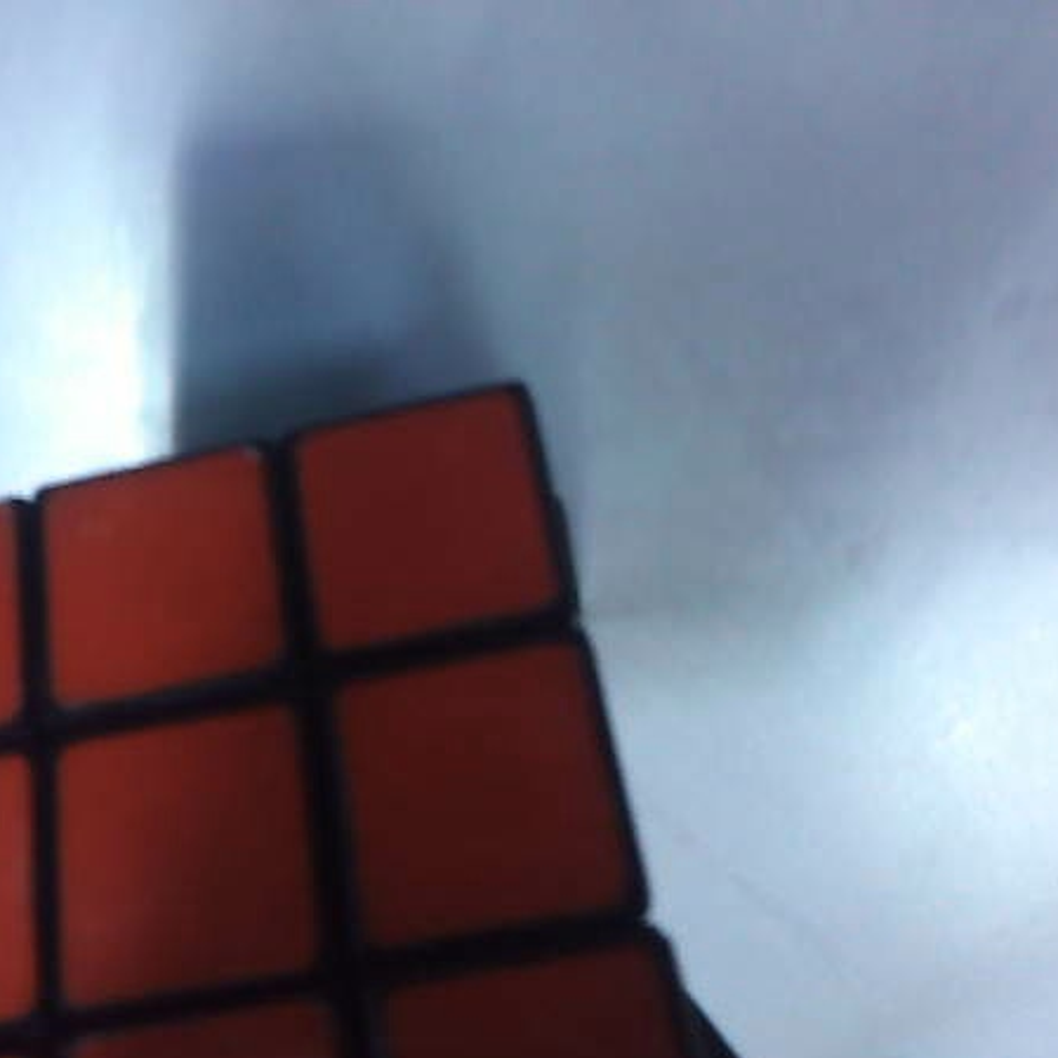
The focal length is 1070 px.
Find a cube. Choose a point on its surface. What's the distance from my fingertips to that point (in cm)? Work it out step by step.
Where the fingertips would meet: at (320, 979), depth ≈ 9.6 cm
Cube: at (425, 507), depth ≈ 8.1 cm
Forward = object depth - fingertip depth = 8.1 - 9.6 = -1.5 cm
Right of the fingertips ≈ 0.9 cm
Down from the fingertips ≈ -4.1 cm
Straight-line distance = sqrt(forward^2 + right^2 + down^2) = sqrt((-1.5)^2 + 0.9^2 + (-4.1)^2) = 4.5 cm
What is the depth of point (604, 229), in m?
0.10
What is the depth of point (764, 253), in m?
0.10
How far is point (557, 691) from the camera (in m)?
0.08
